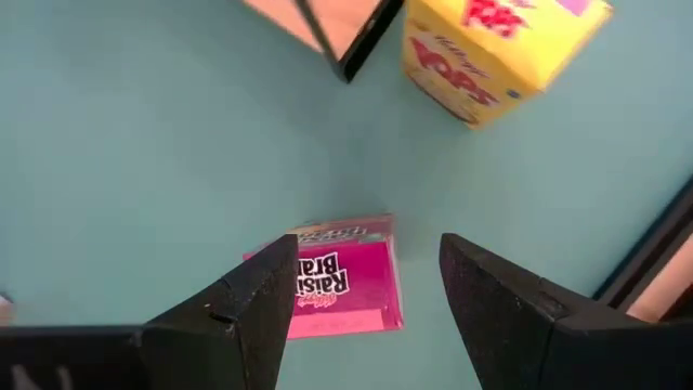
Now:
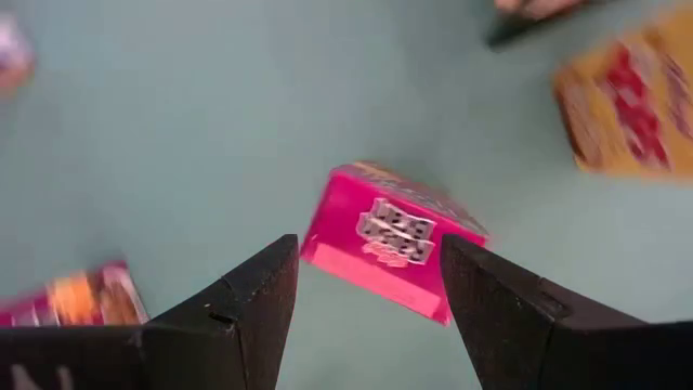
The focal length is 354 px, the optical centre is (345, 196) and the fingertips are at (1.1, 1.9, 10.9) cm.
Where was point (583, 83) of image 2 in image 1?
[418, 70]
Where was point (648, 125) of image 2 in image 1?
[467, 80]
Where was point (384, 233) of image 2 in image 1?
[307, 283]
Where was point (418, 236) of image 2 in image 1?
[331, 270]
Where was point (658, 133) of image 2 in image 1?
[477, 84]
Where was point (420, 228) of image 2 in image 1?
[329, 263]
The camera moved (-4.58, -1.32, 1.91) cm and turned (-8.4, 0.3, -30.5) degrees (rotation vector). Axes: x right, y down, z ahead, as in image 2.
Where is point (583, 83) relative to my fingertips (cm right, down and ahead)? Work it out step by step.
Same point in image 1: (418, 70)
Lens distortion: small
With the camera's turn undone = (418, 70) rotated by (8.4, -0.3, 30.5) degrees = (491, 69)
Shift in x = 491 − 583 = -92 px
Pixels from centre = 491 − 345 = 146 px
Depth = (focal length × move right − pixels from centre × move ahead) ÷ shift = (354 × (-4.58) − 146 × 1.91) ÷ (-92) = (-1621.32 − 278.86) ÷ (-92) = -1900.18 ÷ (-92) = 20.7 cm
Right of the camera ≈ 14.1 cm
Down from the camera ≈ -6.7 cm
Offset = (right, down, depth) − fingertips = (14.1, -6.7, 20.7) − (1.1, 1.9, 10.9) = (13.0, -8.6, 9.8) cm
Between the fingers? no
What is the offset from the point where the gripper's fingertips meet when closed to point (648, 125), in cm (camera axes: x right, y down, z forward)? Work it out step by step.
Same point in image 1: (467, 80)
Lens distortion: small
With the camera's turn undone = (467, 80) rotated by (8.4, -0.3, 30.5) degrees = (528, 105)
Shift in x = 528 − 648 = -120 px
Pixels from centre = 528 − 345 = 183 px
Depth = (focal length × move right − pixels from centre × move ahead) ÷ shift = (354 × (-4.58) − 183 × 1.91) ÷ (-120) = (-1621.32 − 349.53) ÷ (-120) = -1970.85 ÷ (-120) = 16.4 cm
Right of the camera ≈ 14.2 cm
Down from the camera ≈ -3.3 cm
Offset = (right, down, depth) − fingertips = (14.2, -3.3, 16.4) − (1.1, 1.9, 10.9) = (13.1, -5.2, 5.5) cm
Between the fingers? no
